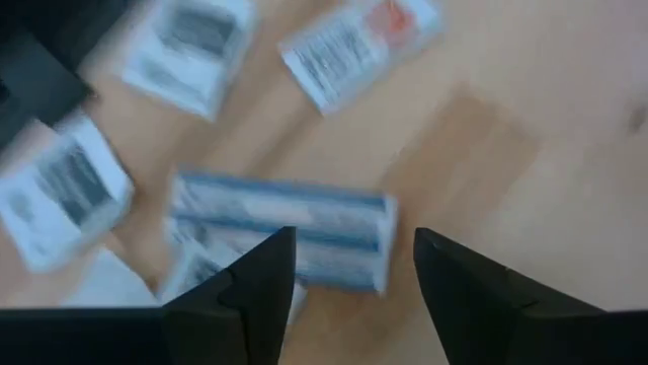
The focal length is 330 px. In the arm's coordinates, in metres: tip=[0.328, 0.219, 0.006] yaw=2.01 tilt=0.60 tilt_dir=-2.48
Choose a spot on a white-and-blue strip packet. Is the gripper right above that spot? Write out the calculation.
White-and-blue strip packet: pixel (326, 215)
Where the gripper would land: (358, 241)
Gap right in the image ≈ -0.012 m
Gap up in the image ≈ 0.009 m
Image right, in the arm's axes = (cos(yaw), sin(yaw)) = (cos(2.01), sin(2.01)) = (-0.425, 0.905)
Image up, in the arm's axes = (-sin(yaw), cos(yaw)) = (-0.905, -0.425)
Move = gap right · image right + gap up · image up = -0.012 · (-0.425, 0.905) + 0.009 · (-0.905, -0.425) = (-0.003, -0.015) m
Target = tip + move = (0.328, 0.219) + (-0.003, -0.015) = (0.325, 0.204) m
Length of the move = √((-0.003)² + (-0.015)²) = 0.015 m
Lined up (within 0.02 m)? 0.015 < 0.02, so yes
